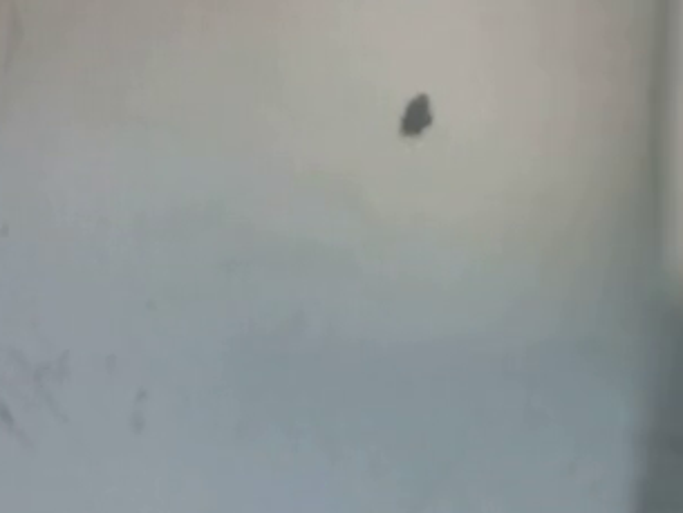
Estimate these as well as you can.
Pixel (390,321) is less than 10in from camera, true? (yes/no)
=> yes
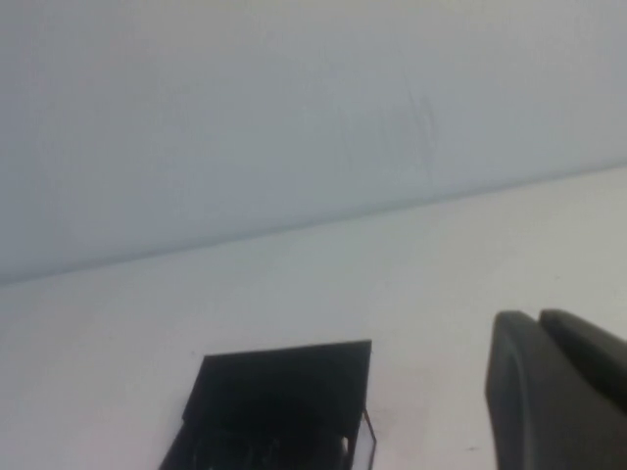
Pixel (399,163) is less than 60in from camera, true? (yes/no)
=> yes
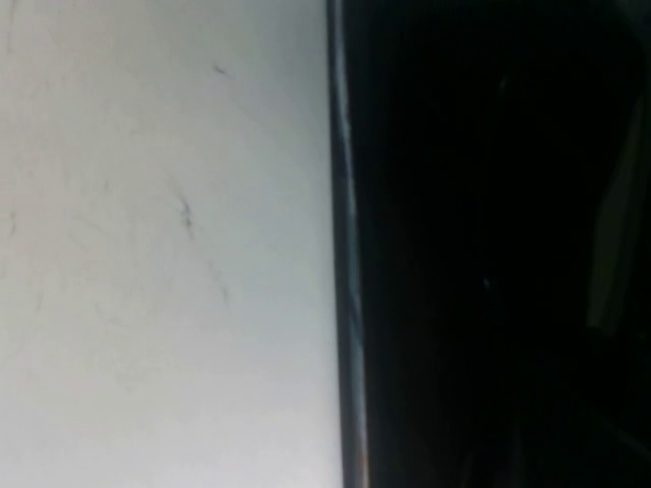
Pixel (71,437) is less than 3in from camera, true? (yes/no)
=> no
